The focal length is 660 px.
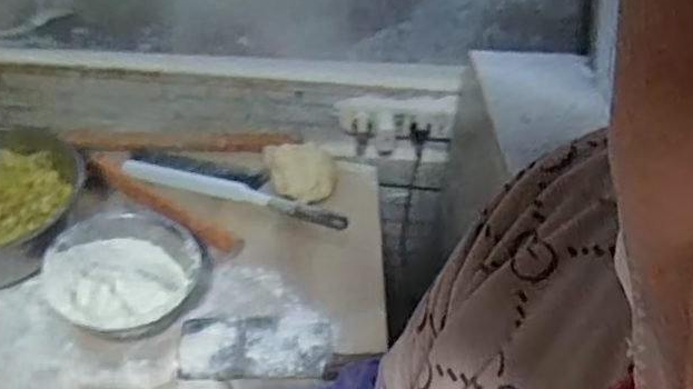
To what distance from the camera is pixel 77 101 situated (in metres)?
1.033

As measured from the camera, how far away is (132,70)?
3.327 ft

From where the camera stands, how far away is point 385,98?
104.3cm

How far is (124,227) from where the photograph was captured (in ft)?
2.644

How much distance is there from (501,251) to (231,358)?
493 millimetres

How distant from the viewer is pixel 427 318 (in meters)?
0.377

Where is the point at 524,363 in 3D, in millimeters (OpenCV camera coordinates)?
(69, 68, 279)

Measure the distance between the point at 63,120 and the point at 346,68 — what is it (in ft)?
1.543

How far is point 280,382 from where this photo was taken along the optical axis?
2.364ft

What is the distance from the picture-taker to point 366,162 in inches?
43.58

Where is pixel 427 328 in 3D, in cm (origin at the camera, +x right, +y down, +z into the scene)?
(4.2, 7.2, 36.8)

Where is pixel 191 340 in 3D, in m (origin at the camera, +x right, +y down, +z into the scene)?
(-0.183, 0.173, 0.762)

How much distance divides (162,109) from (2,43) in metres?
0.273

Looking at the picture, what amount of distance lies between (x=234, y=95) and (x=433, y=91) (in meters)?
0.308

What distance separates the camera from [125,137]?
40.26 inches

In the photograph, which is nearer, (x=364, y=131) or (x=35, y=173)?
(x=35, y=173)

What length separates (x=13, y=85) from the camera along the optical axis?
102.7 centimetres

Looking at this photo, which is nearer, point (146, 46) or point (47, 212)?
point (47, 212)

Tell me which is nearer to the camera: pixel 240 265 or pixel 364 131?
pixel 240 265

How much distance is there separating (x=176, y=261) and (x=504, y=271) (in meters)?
0.573

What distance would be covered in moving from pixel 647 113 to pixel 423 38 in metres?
0.950
